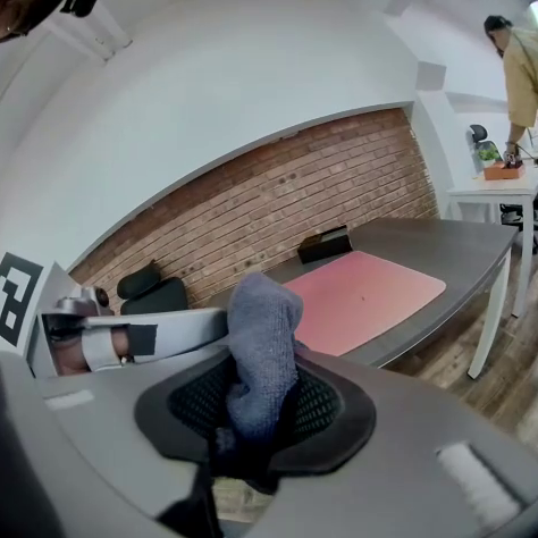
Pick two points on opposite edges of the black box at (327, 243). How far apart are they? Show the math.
Real size ≈ 24.3 cm
Edges: (298, 251), (348, 238)
Apparent size = √((348 − 298)² + (251 − 238)²) = 52 px
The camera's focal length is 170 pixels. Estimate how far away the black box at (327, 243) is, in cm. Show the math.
Distance from the camera = focal length × real size ÷ apparent size = 170 × 24.3 ÷ 52 = 79.4 cm
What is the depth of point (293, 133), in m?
0.869
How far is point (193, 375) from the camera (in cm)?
6.5
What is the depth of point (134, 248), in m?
1.003
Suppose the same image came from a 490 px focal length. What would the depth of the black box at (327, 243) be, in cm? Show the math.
Distance from the camera = focal length × real size ÷ apparent size = 490 × 24.3 ÷ 52 = 229.0 cm
